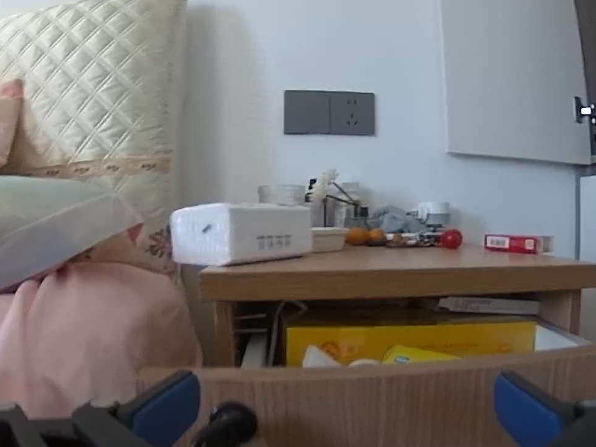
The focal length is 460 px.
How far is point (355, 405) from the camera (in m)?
0.209
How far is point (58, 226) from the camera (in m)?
0.384
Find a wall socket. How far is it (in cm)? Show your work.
Position in the image: (309, 111)
Edges: (284, 112), (374, 113)
Size in the image = √((374 − 284)² + (113 − 112)²) = 90 px
True size ≈ 16.9 cm
Depth = focal length × true size ÷ size in the image = 460 × 16.9 ÷ 90 = 86.4 cm
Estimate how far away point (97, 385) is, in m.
0.285
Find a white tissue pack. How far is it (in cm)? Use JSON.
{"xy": [207, 233], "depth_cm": 41.7}
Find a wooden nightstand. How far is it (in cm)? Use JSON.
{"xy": [356, 272], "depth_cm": 38.7}
